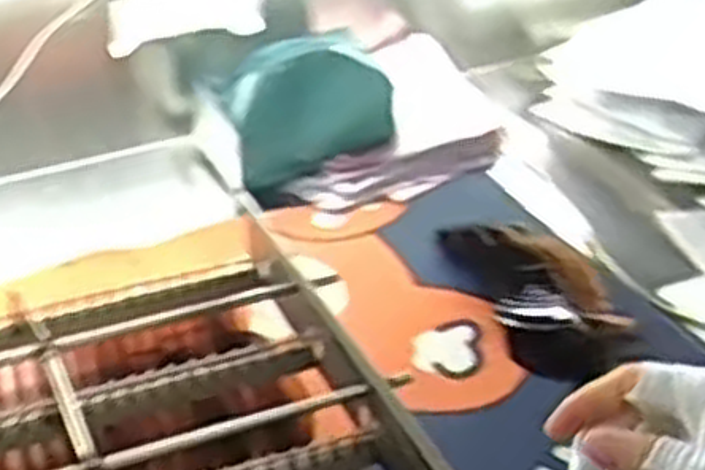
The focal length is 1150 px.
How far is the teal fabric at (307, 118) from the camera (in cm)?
91.6
